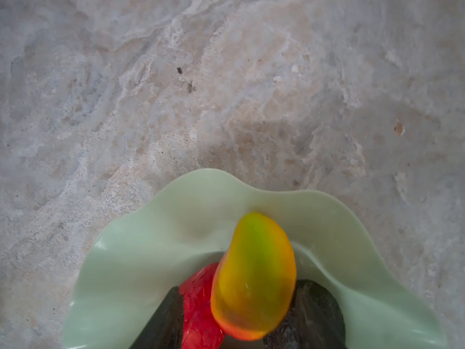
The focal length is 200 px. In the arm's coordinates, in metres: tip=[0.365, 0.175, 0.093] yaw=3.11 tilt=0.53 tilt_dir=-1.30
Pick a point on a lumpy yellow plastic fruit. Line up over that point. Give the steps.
Lumpy yellow plastic fruit: pixel (253, 287)
Spot straight below the gripper: (248, 290)
Gap right in the image ≈ 0.002 m
Gap up in the image ≈ 0.002 m
Image right, in the arm's axes = (cos(yaw), sin(yaw)) = (cos(3.11), sin(3.11)) = (-1.000, 0.032)
Image up, in the arm's axes = (-sin(yaw), cos(yaw)) = (-0.032, -1.000)
Move = gap right × image right + gap up × image up = 0.002 × (-1.000, 0.032) + 0.002 × (-0.032, -1.000) = (-0.002, -0.002) m
Target = tip + move = (0.365, 0.175) + (-0.002, -0.002) = (0.363, 0.173) m
Length of the move = √((-0.002)² + (-0.002)²) = 0.003 m
Lined up before moving (within 0.02 m)? 0.003 < 0.02, so yes
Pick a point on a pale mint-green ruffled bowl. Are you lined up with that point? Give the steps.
Pale mint-green ruffled bowl: pixel (161, 242)
Spot straight below the gripper: (248, 290)
Gap right in the image ≈ -0.072 m
Gap up in the image ≈ 0.013 m
Image right, in the arm's axes = (cos(yaw), sin(yaw)) = (cos(3.11), sin(3.11)) = (-1.000, 0.032)
Image up, in the arm's axes = (-sin(yaw), cos(yaw)) = (-0.032, -1.000)
Move = gap right × image right + gap up × image up = -0.072 × (-1.000, 0.032) + 0.013 × (-0.032, -1.000) = (0.072, -0.015) m
Target = tip + move = (0.365, 0.175) + (0.072, -0.015) = (0.437, 0.160) m
Length of the move = √(0.072² + (-0.015)²) = 0.074 m
Lined up (within 0.02 m)? 0.074 ≥ 0.02, so no
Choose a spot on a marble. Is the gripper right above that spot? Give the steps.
Marble: pixel (372, 101)
Spot straight below the gripper: (248, 290)
Gap right in the image ≈ 0.088 m
Gap up in the image ≈ 0.113 m
Image right, in the arm's axes = (cos(yaw), sin(yaw)) = (cos(3.11), sin(3.11)) = (-1.000, 0.032)
Image up, in the arm's axes = (-sin(yaw), cos(yaw)) = (-0.032, -1.000)
Move = gap right × image right + gap up × image up = 0.088 × (-1.000, 0.032) + 0.113 × (-0.032, -1.000) = (-0.092, -0.110) m
Target = tip + move = (0.365, 0.175) + (-0.092, -0.110) = (0.273, 0.065) m
Length of the move = √((-0.092)² + (-0.110)²) = 0.143 m
Lined up (within 0.02 m)? 0.143 ≥ 0.02, so no
